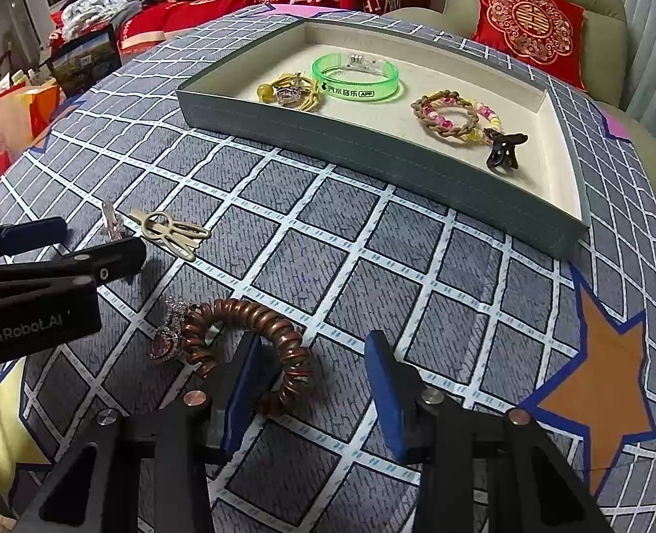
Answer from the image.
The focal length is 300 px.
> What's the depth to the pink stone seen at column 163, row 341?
4.7 in
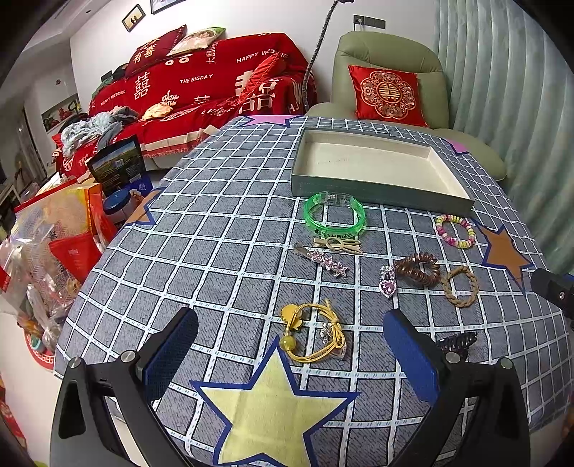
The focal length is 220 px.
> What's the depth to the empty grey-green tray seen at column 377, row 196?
11.2 in
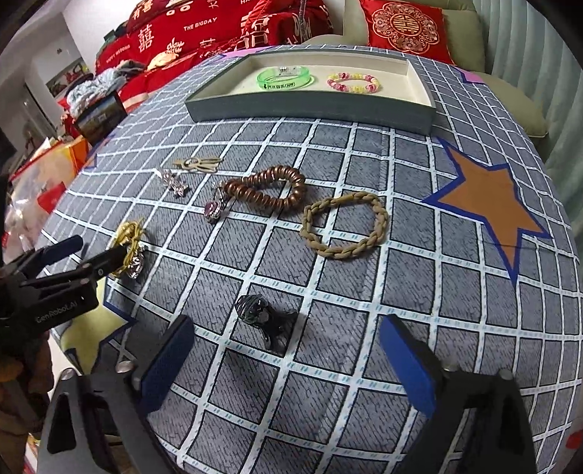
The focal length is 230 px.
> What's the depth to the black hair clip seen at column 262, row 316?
4.7 in
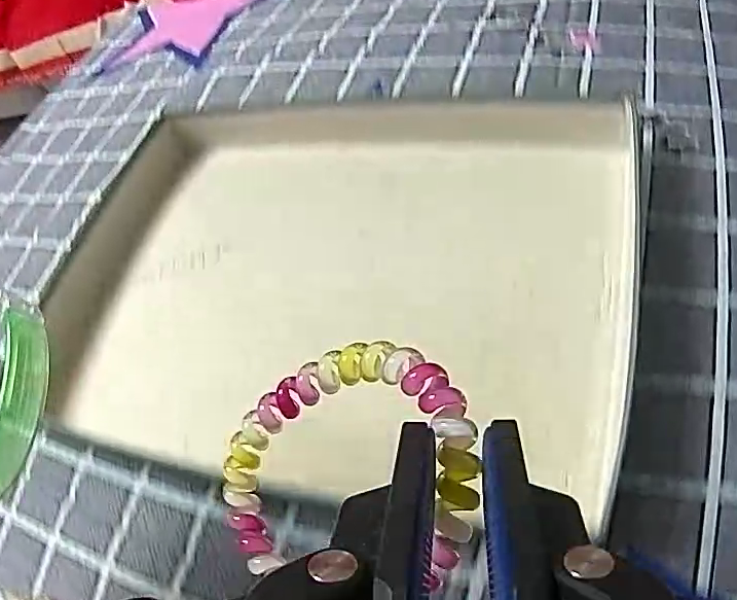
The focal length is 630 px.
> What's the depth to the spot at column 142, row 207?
14.8 in
